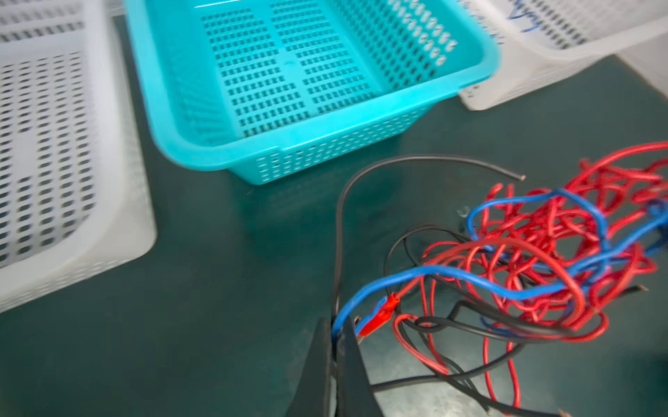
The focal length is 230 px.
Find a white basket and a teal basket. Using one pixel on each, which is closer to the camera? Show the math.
White basket: at (63, 191), depth ≈ 21.3 cm
Teal basket: at (277, 84), depth ≈ 29.1 cm
Comparison: 21.3 < 29.1
Answer: white basket
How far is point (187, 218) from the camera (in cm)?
22.1
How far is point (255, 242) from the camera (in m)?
0.22
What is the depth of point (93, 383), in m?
0.17
